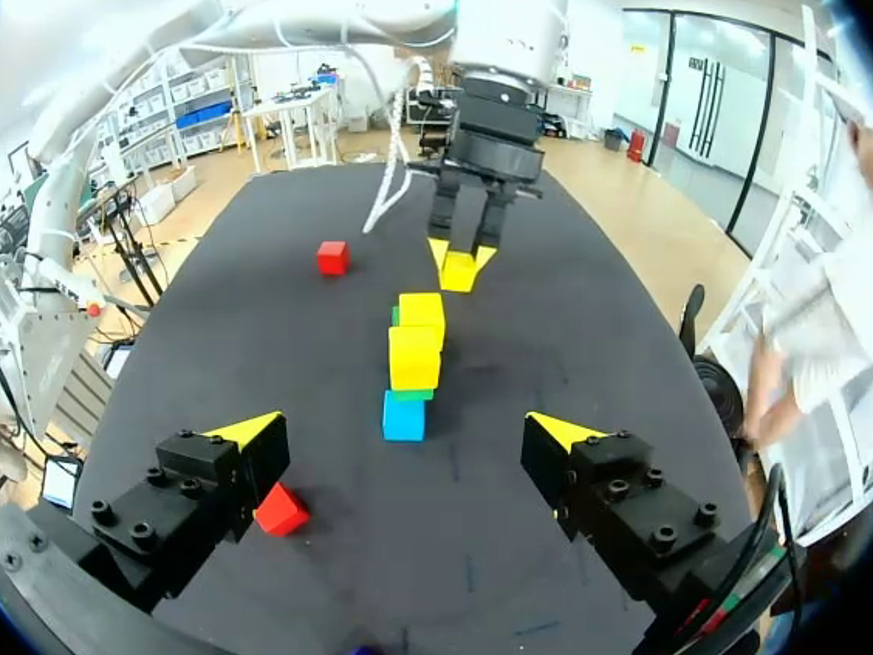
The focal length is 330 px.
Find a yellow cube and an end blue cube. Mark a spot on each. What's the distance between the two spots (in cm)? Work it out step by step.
Yellow cube: pixel (423, 310), depth: about 22.1 cm
End blue cube: pixel (401, 414), depth: about 22.9 cm
Difference across the image: about 7.7 cm
Depth difference = 22.9 - 22.1 = 0.8 cm
Straight-line distance = sqrt(difference across the image^2 + depth difference^2) = sqrt(7.7^2 + 0.8^2) = 7.7 cm
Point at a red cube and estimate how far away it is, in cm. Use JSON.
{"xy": [280, 514], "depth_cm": 16.7}
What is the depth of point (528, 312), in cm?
34.5
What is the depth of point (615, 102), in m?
3.458
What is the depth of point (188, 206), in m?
2.314
